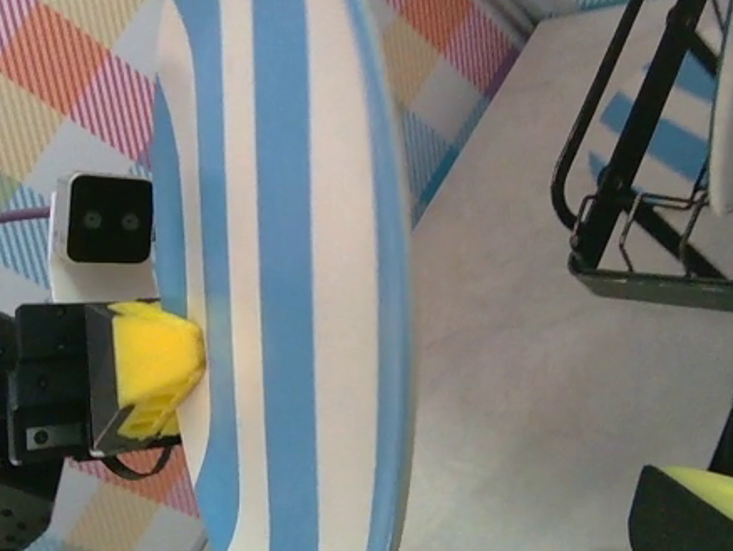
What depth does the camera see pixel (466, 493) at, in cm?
60
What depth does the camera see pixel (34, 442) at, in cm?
27
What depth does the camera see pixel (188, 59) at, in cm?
21
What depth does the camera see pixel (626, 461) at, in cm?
51
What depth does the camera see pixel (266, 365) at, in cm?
17
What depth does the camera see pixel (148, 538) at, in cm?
82
